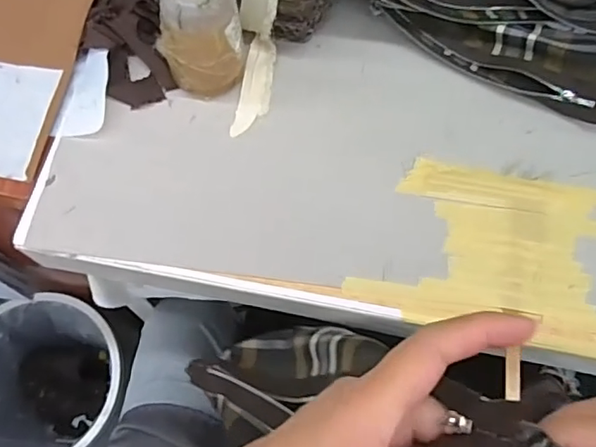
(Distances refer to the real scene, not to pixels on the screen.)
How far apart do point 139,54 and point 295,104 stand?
14.8cm

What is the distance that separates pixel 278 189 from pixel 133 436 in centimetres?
32.0

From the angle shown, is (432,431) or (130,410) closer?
(432,431)

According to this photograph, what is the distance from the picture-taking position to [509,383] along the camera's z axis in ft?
1.282

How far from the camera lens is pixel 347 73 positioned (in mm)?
492

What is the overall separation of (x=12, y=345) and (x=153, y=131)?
2.054 feet

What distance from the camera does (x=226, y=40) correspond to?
17.03 inches

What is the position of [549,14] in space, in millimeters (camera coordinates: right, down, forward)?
(218, -182, 485)

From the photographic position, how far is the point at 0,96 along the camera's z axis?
1.563 ft

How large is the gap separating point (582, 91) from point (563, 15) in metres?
0.079

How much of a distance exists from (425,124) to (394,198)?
0.073 meters

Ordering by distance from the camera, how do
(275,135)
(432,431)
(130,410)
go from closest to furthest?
(432,431) → (275,135) → (130,410)

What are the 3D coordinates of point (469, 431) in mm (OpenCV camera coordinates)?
(65, 78, 215)

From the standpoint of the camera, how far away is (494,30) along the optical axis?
489 millimetres

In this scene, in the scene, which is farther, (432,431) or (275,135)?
(275,135)

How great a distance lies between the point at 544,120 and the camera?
47.0 cm

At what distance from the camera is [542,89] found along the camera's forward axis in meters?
0.474

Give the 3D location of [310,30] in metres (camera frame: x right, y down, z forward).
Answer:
(0.011, -0.174, 0.493)

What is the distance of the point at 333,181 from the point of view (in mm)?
460

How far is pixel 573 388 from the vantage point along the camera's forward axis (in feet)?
3.247

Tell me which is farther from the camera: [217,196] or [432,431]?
[217,196]

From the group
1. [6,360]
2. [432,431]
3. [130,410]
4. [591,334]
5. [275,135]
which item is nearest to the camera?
[432,431]

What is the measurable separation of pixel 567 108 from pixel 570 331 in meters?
0.184
